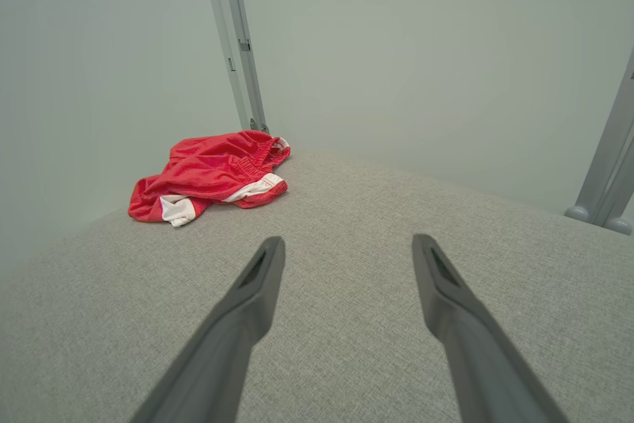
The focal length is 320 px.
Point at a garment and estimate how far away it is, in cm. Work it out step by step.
Pixel: (217, 171)
Edges: (131, 195), (287, 156)
Size in the image = √((287 - 131)² + (195 - 156)²) = 161 px
True size ≈ 23.0 cm
Distance = focal length · true size / size in the image = 320 · 23.0 / 161 = 45.7 cm
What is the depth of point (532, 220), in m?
0.34
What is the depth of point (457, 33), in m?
0.60
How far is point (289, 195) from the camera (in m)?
0.41
